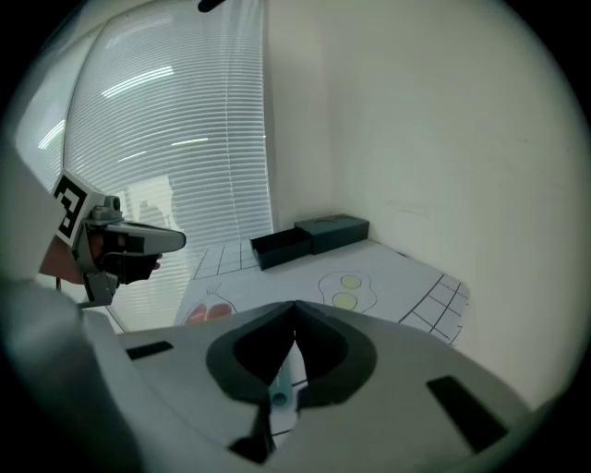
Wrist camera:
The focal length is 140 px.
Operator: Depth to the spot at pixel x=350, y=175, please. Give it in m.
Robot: 0.509
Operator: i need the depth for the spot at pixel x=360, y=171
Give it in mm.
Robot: 459
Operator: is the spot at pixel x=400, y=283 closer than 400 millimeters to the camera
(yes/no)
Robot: Yes
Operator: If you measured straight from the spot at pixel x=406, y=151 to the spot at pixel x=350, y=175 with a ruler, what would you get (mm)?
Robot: 237
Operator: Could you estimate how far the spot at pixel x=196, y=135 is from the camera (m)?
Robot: 0.406
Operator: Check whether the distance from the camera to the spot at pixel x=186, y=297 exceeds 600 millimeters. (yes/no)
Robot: No
